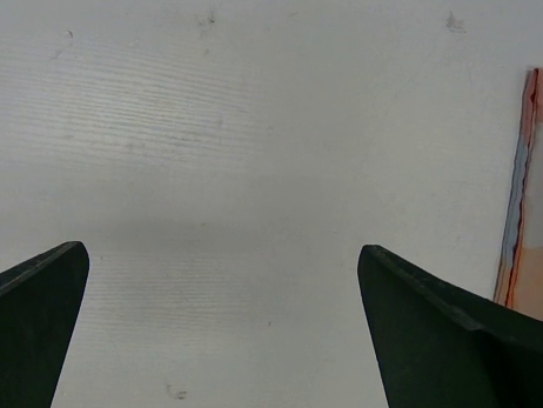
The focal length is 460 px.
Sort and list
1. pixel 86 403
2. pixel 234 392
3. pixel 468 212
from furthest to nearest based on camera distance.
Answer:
pixel 468 212, pixel 234 392, pixel 86 403

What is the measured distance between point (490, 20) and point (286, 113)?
186 millimetres

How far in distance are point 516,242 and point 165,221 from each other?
11.45 inches

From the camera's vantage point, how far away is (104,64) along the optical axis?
30.0cm

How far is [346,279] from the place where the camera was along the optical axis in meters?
0.364

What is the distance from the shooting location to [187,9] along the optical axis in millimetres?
311

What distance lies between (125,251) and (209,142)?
3.81 inches

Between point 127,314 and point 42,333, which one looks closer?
point 42,333

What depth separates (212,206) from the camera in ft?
1.081

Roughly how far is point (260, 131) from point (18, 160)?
16.6 centimetres

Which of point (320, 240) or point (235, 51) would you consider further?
point (320, 240)

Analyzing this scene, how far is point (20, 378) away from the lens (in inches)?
4.08

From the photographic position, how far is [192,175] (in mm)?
323

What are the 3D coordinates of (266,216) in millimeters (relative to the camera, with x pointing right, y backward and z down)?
(-4, -341, 9)

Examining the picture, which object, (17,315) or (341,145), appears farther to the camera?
(341,145)

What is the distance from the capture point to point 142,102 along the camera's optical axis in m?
0.309

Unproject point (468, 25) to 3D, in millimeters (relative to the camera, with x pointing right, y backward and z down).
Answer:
(154, -369, -141)

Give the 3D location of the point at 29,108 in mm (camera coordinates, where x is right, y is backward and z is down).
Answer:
(-159, -291, -63)

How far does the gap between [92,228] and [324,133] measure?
0.181 meters

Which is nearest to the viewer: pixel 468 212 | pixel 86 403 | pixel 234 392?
pixel 86 403

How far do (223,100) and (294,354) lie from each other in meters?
0.200

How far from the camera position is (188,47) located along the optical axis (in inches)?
12.35

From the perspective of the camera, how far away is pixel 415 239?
376mm
